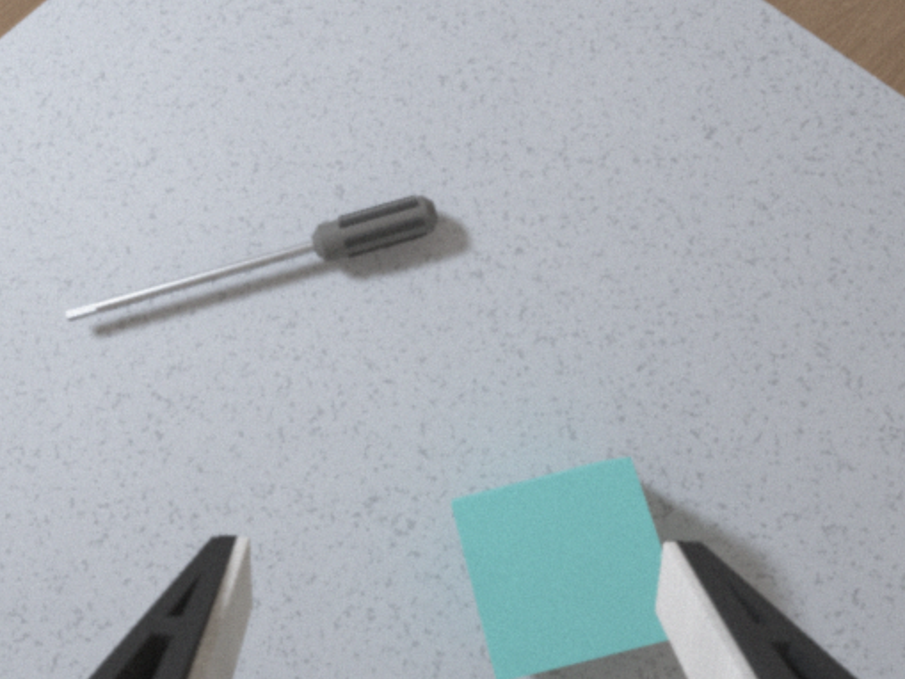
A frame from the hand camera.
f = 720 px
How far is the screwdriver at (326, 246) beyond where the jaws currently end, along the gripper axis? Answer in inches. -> 5.0 inches.
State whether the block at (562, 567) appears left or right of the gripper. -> Right.
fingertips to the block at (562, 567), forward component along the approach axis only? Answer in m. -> 0.052 meters.
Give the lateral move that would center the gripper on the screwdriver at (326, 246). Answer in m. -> Left: 0.032 meters.
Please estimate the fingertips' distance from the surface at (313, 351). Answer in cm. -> 12.7 centimeters.
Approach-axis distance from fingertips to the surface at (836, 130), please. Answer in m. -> 0.146 meters.
